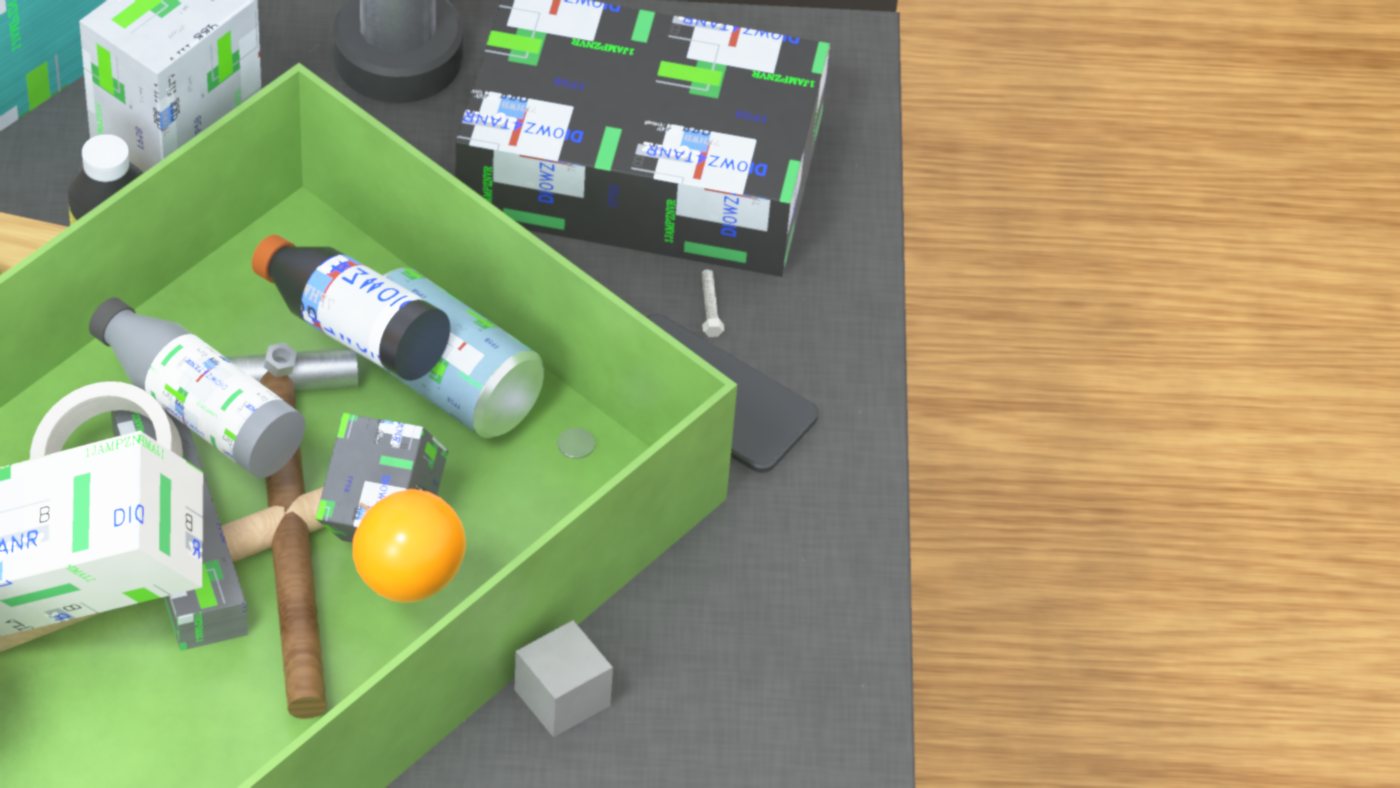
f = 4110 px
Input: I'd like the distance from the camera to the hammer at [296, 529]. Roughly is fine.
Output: About 2.7 m
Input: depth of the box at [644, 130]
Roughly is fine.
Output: About 2.8 m
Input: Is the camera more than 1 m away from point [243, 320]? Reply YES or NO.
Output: YES
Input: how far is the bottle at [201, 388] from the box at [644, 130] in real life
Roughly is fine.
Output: About 0.4 m
